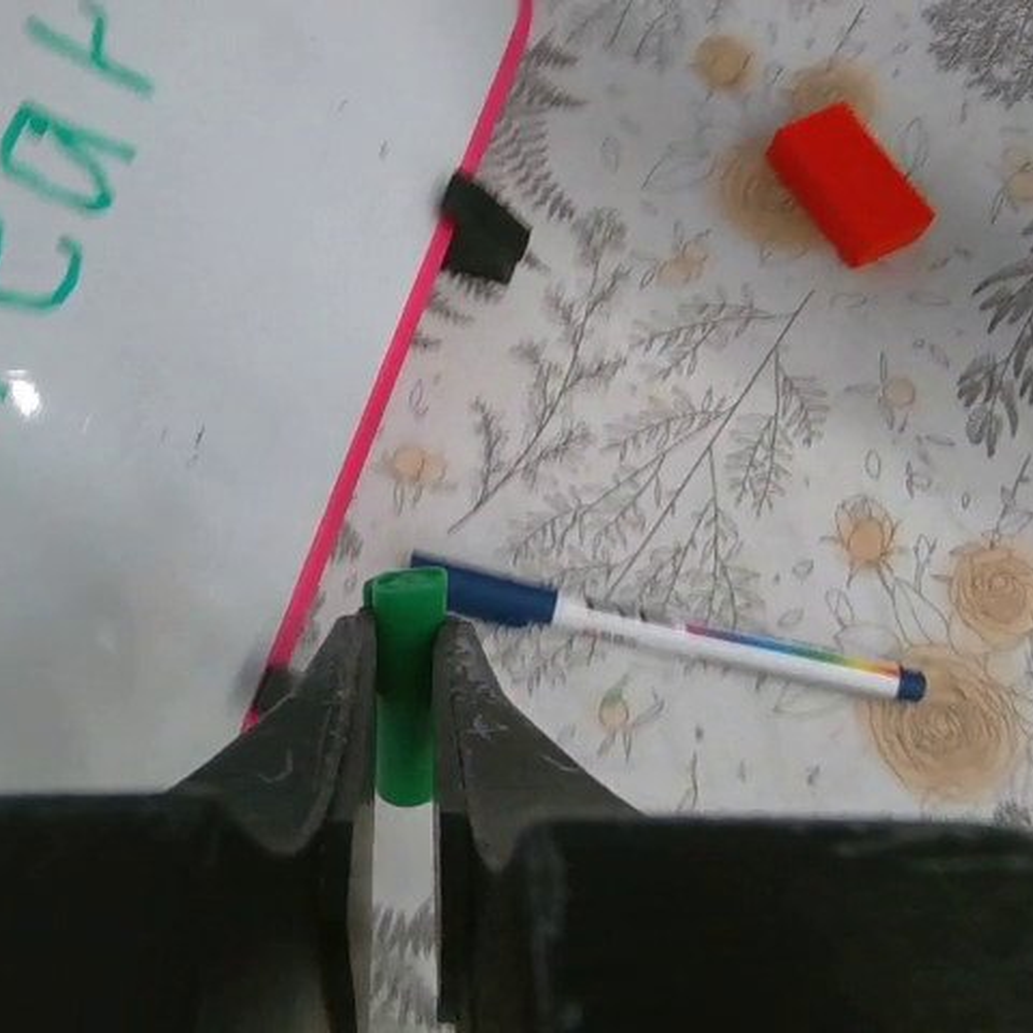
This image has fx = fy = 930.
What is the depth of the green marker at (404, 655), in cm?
13.9
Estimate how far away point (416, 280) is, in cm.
26.7
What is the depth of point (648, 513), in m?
0.27
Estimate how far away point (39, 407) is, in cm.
19.9
